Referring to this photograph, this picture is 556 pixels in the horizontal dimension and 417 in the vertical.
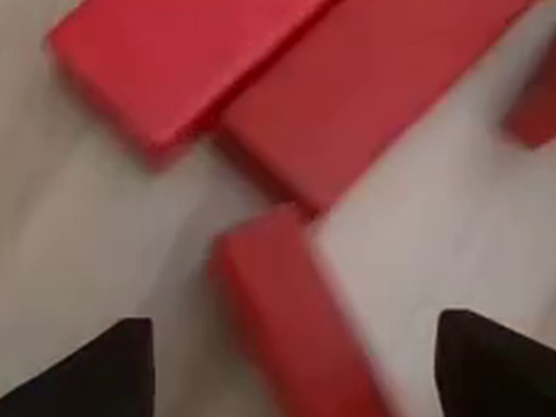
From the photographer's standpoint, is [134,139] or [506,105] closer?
[134,139]

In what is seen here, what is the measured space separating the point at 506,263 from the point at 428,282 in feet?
0.05

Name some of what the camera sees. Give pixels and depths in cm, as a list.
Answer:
- narrow red block (341,410): 11.4 cm

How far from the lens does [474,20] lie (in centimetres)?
14.1

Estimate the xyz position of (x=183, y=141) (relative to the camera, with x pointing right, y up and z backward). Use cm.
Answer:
(-1.7, 1.1, -13.5)

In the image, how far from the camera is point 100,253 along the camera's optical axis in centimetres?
13.7

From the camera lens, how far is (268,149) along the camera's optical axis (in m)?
0.13

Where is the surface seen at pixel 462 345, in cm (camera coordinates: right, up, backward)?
(2.2, -1.7, -9.8)

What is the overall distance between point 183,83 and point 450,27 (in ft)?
0.16

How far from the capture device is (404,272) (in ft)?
0.47

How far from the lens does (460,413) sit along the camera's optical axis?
92mm

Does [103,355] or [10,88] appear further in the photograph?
[10,88]

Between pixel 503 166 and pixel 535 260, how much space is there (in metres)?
0.02

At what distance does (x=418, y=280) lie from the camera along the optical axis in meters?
0.14

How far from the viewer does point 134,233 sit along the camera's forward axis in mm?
138

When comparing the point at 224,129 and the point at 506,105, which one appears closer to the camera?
the point at 224,129

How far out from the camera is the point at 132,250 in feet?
0.45

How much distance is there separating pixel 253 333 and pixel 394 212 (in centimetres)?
4.0
